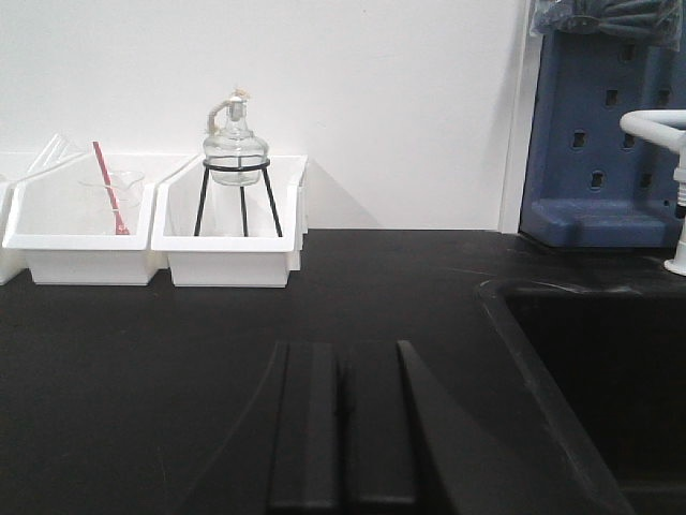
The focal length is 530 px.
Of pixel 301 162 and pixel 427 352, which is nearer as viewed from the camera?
pixel 427 352

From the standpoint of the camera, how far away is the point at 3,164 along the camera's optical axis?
755 mm

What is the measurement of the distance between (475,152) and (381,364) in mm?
705

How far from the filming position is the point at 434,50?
72.0 centimetres

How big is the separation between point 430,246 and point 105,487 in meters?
0.503

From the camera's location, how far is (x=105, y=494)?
0.330 meters

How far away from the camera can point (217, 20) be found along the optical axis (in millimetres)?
703

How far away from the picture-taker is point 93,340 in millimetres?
498

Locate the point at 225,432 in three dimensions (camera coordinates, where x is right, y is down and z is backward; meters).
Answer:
(-0.083, 0.139, -0.381)

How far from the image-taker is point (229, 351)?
480 mm

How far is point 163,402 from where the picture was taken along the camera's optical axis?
41.4 centimetres

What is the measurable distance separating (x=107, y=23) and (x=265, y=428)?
0.754 meters

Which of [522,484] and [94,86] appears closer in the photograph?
[522,484]

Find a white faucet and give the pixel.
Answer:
(659, 123)

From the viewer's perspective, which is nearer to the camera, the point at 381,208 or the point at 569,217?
the point at 569,217

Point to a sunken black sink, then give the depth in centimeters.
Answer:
(600, 354), 53.0 centimeters

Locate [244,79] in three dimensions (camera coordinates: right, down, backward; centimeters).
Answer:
(-13.3, -22.0, -73.0)

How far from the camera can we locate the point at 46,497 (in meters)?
0.326

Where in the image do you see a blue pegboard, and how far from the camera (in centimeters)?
[606,128], 72.8 centimeters

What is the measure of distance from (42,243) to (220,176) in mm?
198
